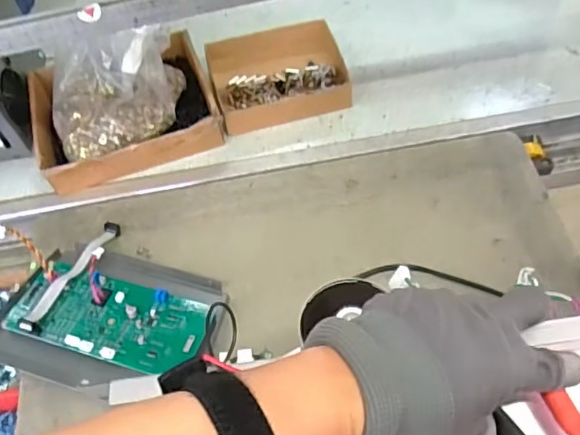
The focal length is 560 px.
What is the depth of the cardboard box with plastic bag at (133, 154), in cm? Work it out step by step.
Opposite edges: (33, 145), (211, 87)
Physical size ≈ 22.9 cm
Apparent size = √((211 - 33)² + (145 - 87)²) = 187 px
Depth = focal length × physical size / apparent size = 560 × 22.9 / 187 = 68.6 cm
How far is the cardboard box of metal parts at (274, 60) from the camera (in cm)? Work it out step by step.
Opposite edges: (214, 91), (343, 60)
Physical size ≈ 17.9 cm
Apparent size = √((343 - 214)² + (91 - 60)²) = 133 px
Depth = focal length × physical size / apparent size = 560 × 17.9 / 133 = 75.4 cm
